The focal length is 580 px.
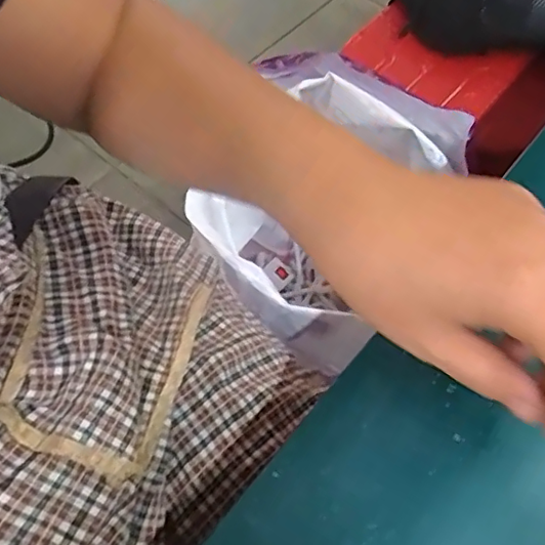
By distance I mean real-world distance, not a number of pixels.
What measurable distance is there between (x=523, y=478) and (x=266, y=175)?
6.91 inches

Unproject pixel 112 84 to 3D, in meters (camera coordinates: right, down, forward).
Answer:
(-0.085, -0.100, 0.310)

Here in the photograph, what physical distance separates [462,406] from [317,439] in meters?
0.07

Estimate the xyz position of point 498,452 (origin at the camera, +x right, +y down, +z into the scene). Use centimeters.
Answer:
(10.3, 8.2, 25.9)

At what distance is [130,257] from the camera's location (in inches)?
16.71

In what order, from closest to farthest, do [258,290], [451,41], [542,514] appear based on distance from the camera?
[542,514] → [258,290] → [451,41]

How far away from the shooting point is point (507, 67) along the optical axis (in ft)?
2.18

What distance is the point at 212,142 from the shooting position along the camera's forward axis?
26.6cm

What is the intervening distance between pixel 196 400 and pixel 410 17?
2.016ft

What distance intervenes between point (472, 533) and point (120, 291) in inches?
9.10

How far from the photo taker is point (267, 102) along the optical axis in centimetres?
26.2

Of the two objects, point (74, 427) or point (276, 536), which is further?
point (74, 427)

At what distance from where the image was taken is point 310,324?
1.560 feet

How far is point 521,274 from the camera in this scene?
18.5 centimetres

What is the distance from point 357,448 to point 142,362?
0.491 ft

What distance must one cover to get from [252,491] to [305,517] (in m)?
0.03

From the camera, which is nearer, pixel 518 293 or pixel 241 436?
pixel 518 293

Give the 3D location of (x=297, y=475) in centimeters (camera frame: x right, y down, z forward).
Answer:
(1.2, 9.0, 26.1)

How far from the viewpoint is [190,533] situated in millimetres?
340

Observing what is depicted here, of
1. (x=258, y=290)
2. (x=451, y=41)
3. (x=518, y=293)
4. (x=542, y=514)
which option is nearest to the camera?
(x=518, y=293)

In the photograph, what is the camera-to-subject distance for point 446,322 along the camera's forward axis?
20.5 cm

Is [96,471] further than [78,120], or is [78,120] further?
[78,120]

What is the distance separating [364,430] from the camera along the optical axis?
0.871 feet
